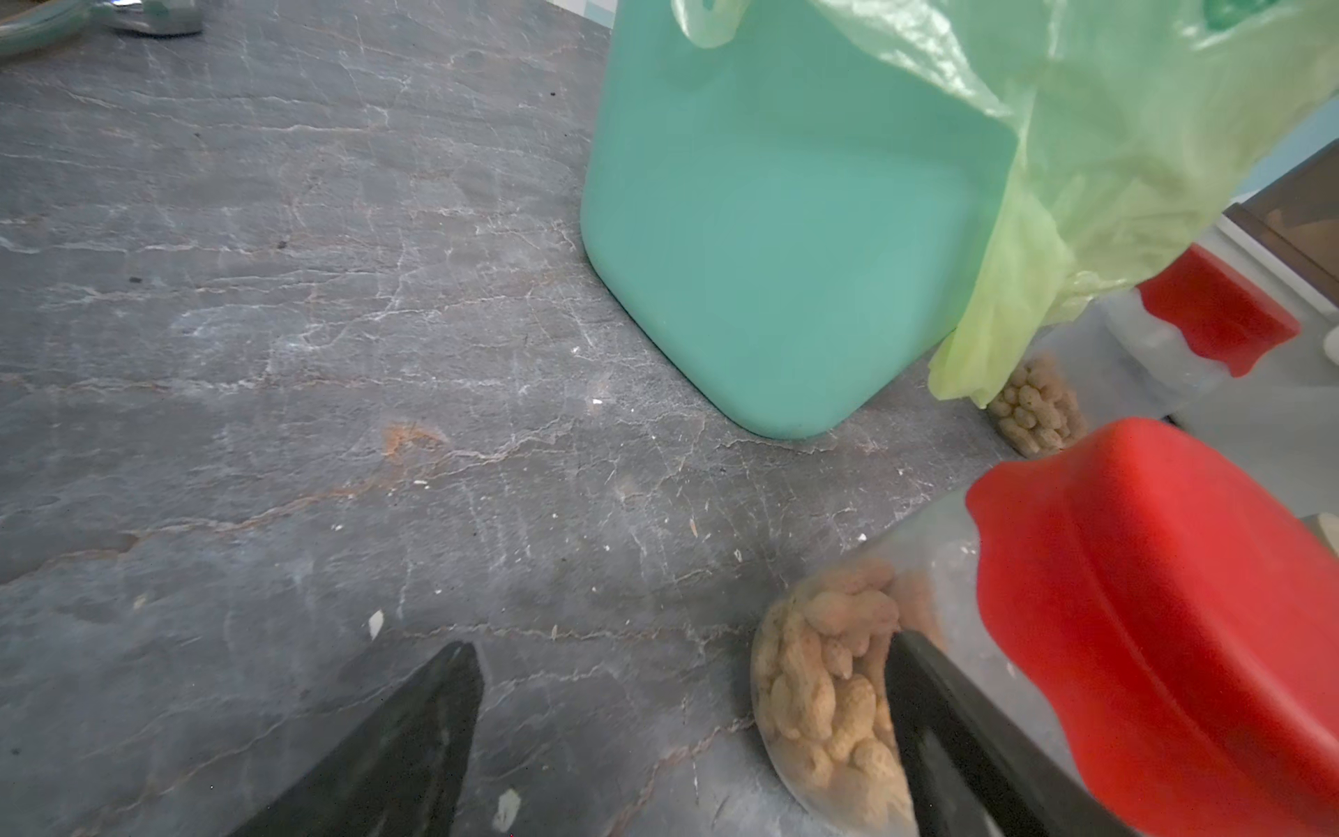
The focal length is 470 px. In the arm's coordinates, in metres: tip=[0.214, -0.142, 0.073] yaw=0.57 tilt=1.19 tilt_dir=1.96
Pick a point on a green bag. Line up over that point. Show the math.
Green bag: at (1102, 168)
Where the gripper would land: (591, 717)
Error right in the picture ≈ 0.071 m
Error up in the picture ≈ 0.088 m
Picture right, in the arm's axes = (cos(yaw), sin(yaw)) = (cos(0.57), sin(0.57)) = (0.842, 0.540)
Picture up, in the arm's axes = (-sin(yaw), cos(yaw)) = (-0.540, 0.842)
Move = error right * picture right + error up * picture up = 0.071 * (0.842, 0.540) + 0.088 * (-0.540, 0.842) = (0.012, 0.112) m
New position = tip + move = (0.214, -0.142) + (0.012, 0.112) = (0.226, -0.030) m
Length of the move = sqrt(0.012^2 + 0.112^2) = 0.113 m
Lined up before moving (within 0.02 m)? 0.113 >= 0.02, so no
